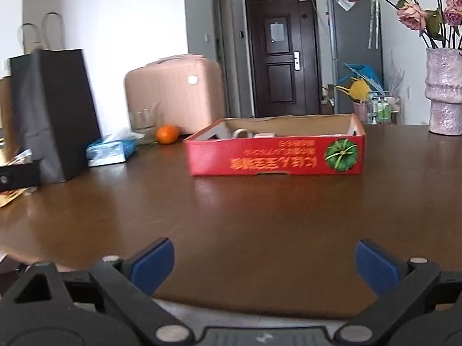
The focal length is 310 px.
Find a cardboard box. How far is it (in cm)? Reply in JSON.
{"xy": [308, 144], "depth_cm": 51.8}
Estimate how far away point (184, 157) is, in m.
0.72
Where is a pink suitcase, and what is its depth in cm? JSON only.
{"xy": [182, 88], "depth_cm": 87.7}
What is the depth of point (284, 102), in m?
5.12
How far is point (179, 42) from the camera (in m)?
2.91
